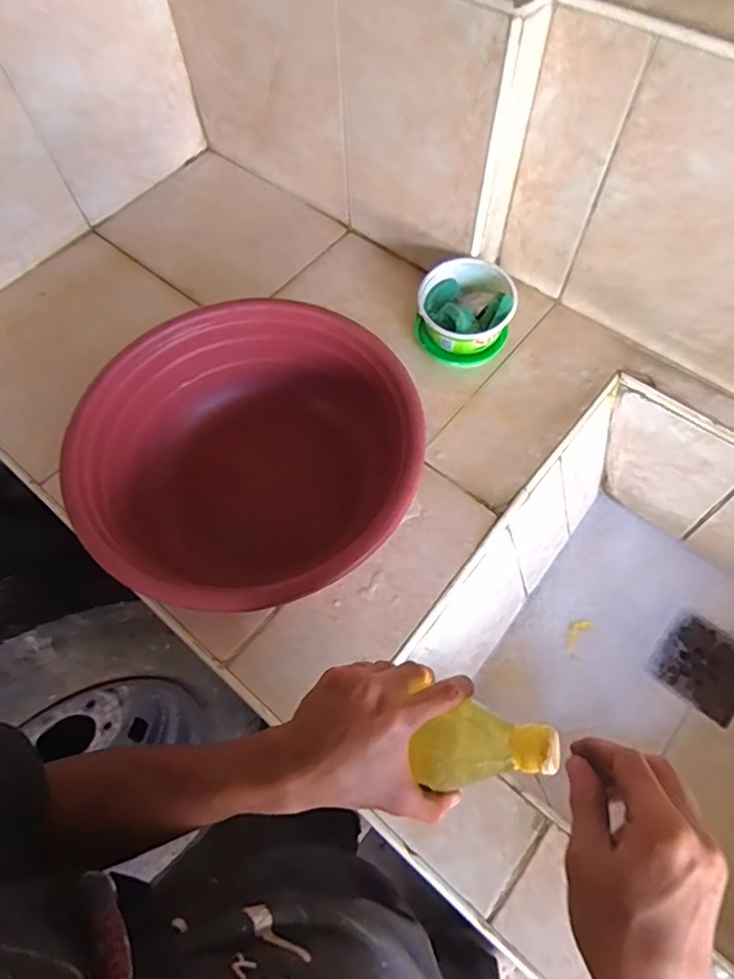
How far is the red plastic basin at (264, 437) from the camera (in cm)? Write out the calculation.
Edge pixels: (60, 455), (423, 455)
Real size ≈ 36.0 cm
Size in the image = 423 - 60 = 363 px
Focal length ≈ 550 px
Depth = focal length · real size / size in the image = 550 · 36.0 / 363 = 54.5 cm
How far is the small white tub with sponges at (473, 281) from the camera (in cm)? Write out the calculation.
Edge pixels: (416, 305), (518, 305)
Real size ≈ 12.4 cm
Size in the image = 518 - 416 = 102 px
Depth = focal length · real size / size in the image = 550 · 12.4 / 102 = 66.9 cm
